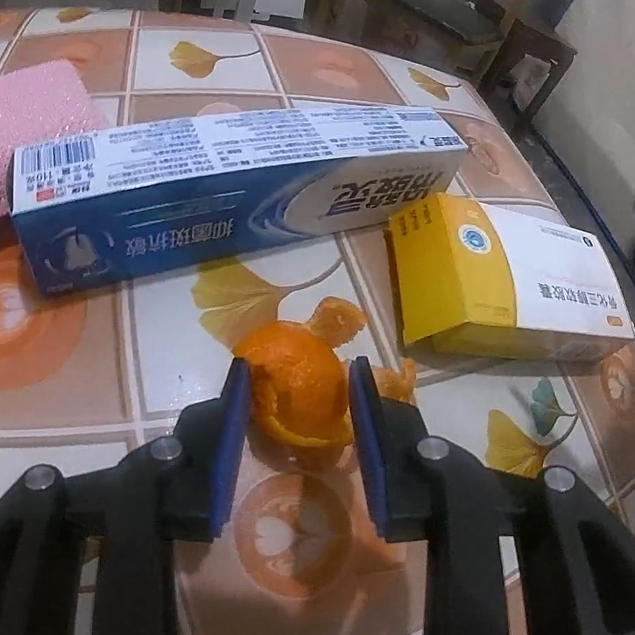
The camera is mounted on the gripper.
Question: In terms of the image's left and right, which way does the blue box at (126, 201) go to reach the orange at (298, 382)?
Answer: Right

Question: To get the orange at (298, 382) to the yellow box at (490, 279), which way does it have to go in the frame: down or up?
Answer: Up

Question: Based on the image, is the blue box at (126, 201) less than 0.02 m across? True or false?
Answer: False

